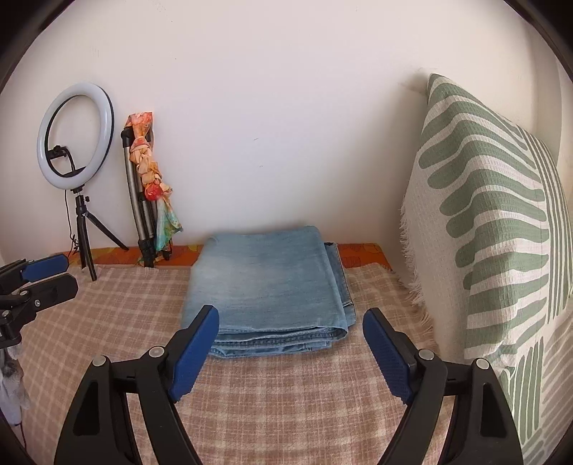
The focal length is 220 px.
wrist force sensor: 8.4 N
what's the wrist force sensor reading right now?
8.4 N

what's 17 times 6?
it's 102

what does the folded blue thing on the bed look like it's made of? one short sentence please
it looks like it's made of denim.

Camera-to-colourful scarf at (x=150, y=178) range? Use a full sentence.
In this image, the depth of the colourful scarf at (x=150, y=178) is roughly 333 millimeters.

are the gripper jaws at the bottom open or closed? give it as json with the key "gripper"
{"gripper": "open"}

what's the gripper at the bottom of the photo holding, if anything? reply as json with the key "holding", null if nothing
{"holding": null}

